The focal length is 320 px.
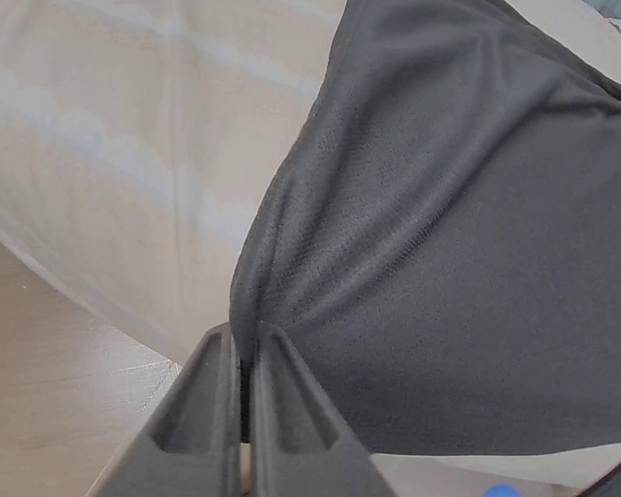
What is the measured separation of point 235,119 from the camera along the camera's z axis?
0.121 m

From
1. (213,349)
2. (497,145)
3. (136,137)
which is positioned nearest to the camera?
(213,349)

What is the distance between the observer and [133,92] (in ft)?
0.358

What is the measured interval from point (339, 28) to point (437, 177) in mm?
106

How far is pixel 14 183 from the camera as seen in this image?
0.099m

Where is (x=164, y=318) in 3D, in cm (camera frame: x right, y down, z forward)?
(-5.5, 3.0, 11.8)

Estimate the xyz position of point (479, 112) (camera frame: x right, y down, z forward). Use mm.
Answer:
(102, -73, 168)

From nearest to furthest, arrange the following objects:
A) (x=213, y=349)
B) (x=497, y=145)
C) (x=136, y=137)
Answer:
1. (x=213, y=349)
2. (x=136, y=137)
3. (x=497, y=145)

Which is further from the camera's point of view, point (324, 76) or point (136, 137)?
point (324, 76)

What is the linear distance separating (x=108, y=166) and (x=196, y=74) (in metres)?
0.059

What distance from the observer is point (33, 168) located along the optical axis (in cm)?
9.3

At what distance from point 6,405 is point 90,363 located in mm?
167

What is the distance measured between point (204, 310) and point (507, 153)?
7.11 inches

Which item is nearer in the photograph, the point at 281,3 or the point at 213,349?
the point at 213,349

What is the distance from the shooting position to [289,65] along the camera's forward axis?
5.51 inches

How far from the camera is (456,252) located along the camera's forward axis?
0.463 feet

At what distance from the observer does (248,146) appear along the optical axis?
11.9cm

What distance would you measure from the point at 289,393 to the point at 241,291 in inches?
1.48

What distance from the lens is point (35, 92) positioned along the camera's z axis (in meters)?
0.093

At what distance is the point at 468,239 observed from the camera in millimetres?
145

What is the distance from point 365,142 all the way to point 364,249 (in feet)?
0.160

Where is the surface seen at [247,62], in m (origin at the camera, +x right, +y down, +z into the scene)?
(-0.028, -0.088, 0.132)
